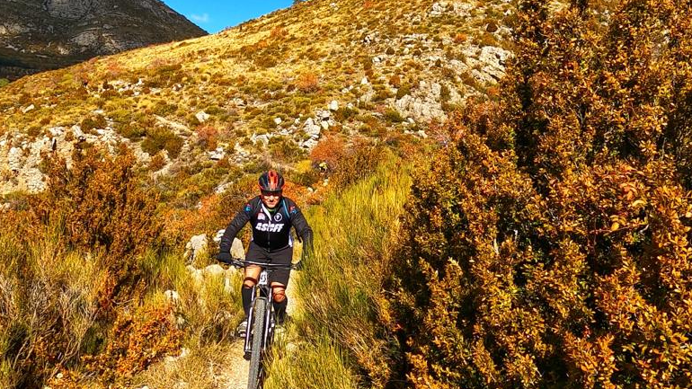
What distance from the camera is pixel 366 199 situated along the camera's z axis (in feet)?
23.2

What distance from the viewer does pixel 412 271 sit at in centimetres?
368

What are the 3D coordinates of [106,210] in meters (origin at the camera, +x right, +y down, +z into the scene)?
(-3.66, 0.23, 6.04)

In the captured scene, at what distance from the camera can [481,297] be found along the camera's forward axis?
2.47m

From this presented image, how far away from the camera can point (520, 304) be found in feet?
8.04

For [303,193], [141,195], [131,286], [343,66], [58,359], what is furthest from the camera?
[343,66]

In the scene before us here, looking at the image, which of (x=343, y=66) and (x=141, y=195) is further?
(x=343, y=66)

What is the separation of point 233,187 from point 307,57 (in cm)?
1479

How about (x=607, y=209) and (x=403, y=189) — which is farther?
(x=403, y=189)

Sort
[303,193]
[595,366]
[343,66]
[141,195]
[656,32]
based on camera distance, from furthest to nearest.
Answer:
[343,66] → [303,193] → [141,195] → [656,32] → [595,366]

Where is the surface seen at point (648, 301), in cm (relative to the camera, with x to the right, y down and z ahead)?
(153, 54, 195)

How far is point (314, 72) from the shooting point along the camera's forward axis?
21.8 metres

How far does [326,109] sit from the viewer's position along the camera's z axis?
17.2 meters

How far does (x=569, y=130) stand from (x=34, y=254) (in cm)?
575

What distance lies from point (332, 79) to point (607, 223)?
1956 centimetres

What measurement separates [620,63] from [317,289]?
445 centimetres

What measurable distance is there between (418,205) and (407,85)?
1507 cm

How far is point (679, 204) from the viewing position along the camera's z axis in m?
1.76

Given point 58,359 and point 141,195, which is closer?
point 58,359

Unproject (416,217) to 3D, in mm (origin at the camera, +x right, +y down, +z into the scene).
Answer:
(695, 219, 3810)

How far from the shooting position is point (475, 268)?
2.46 metres

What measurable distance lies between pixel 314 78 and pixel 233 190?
11252 mm

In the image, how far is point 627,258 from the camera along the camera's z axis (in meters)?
1.86
